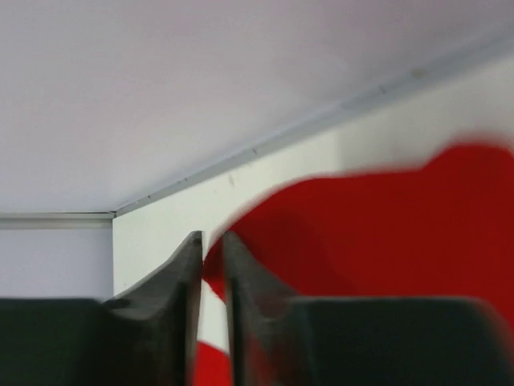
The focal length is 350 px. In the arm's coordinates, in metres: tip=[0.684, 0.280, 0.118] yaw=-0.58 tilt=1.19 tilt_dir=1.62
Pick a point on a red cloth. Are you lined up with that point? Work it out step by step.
Red cloth: at (437, 229)
Going straight down, the gripper lands at: (364, 224)
Error right in the image ≈ 0.037 m
Error up in the image ≈ -0.001 m
Image right, in the arm's axes = (cos(yaw), sin(yaw)) = (cos(-0.58), sin(-0.58)) = (0.836, -0.548)
Image up, in the arm's axes = (-sin(yaw), cos(yaw)) = (0.548, 0.836)
Move = error right × image right + error up × image up = 0.037 × (0.836, -0.548) + (-0.001) × (0.548, 0.836) = (0.030, -0.021) m
New position = tip + move = (0.684, 0.280) + (0.030, -0.021) = (0.714, 0.259) m
Length of the move = √(0.030² + (-0.021)²) = 0.037 m
Lined up (within 0.02 m)? 0.037 ≥ 0.02, so no
